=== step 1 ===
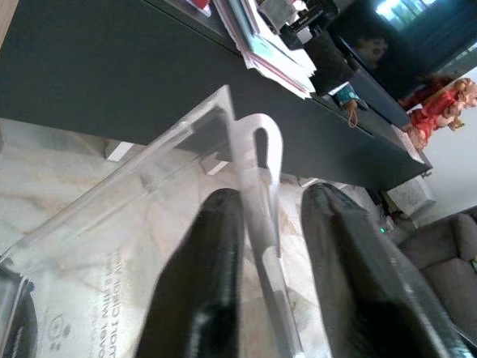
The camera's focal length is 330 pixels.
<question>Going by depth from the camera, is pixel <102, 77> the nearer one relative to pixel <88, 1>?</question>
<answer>No.</answer>
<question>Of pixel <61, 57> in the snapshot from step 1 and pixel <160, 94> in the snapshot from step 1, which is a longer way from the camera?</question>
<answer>Pixel <160, 94> in the snapshot from step 1.</answer>
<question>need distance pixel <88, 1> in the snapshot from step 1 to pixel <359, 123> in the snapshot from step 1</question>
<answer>About 870 mm.</answer>
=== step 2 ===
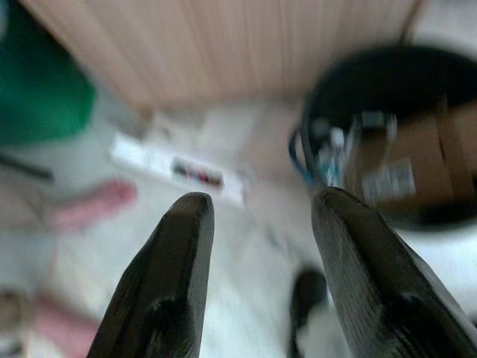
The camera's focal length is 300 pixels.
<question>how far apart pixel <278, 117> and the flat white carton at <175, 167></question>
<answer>About 276 mm.</answer>
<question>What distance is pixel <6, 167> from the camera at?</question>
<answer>About 847 mm.</answer>
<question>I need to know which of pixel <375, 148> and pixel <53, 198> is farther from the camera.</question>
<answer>Pixel <53, 198>.</answer>
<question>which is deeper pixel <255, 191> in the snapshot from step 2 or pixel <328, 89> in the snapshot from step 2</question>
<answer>Pixel <255, 191> in the snapshot from step 2.</answer>
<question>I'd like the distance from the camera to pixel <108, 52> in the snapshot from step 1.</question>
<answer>About 499 mm.</answer>
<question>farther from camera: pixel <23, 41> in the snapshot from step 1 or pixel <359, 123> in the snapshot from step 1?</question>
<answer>Pixel <359, 123> in the snapshot from step 1.</answer>
